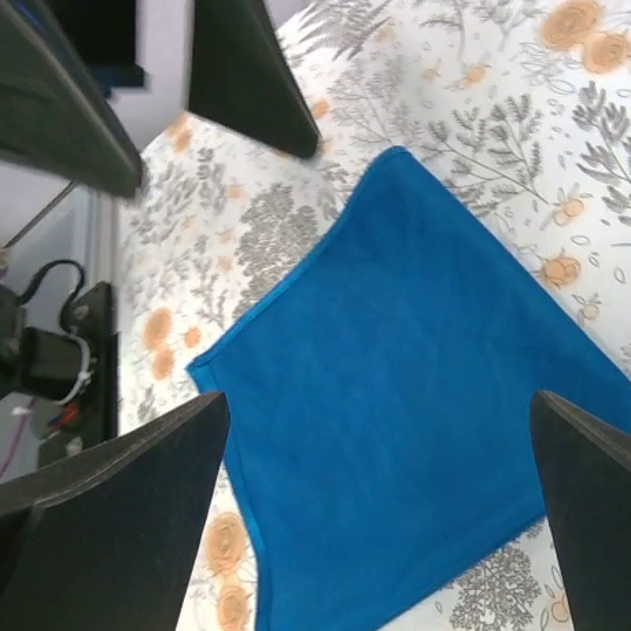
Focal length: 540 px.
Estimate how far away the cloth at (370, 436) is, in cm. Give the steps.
Real span ~ 23.4 cm
Edge pixels: (254, 546), (535, 282)
Span in the image = sqrt((535 - 254)**2 + (546 - 282)**2) = 386 px
Distance = focal length * real span / span in the image = 540 * 23.4 / 386 = 32.7 cm
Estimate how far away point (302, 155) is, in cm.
23.5
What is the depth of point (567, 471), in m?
0.12
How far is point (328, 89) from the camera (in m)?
0.46
